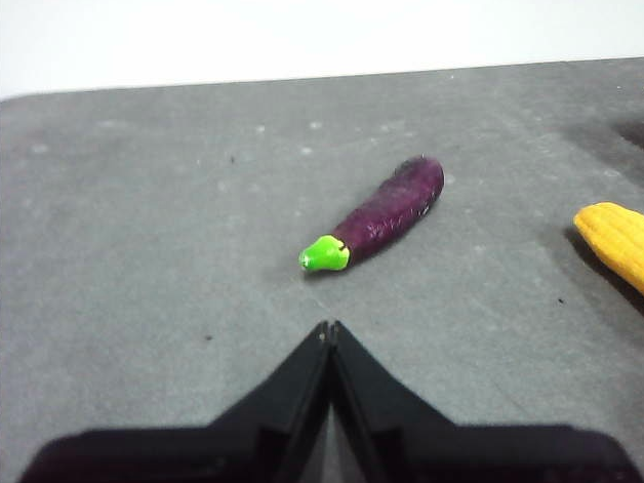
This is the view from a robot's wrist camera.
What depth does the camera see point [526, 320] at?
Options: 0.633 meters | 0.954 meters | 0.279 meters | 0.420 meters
0.279 meters
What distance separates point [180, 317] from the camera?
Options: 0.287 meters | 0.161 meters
0.287 meters
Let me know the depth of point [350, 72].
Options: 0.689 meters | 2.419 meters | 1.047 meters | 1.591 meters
0.689 meters
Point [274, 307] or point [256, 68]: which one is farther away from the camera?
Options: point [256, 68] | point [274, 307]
point [256, 68]
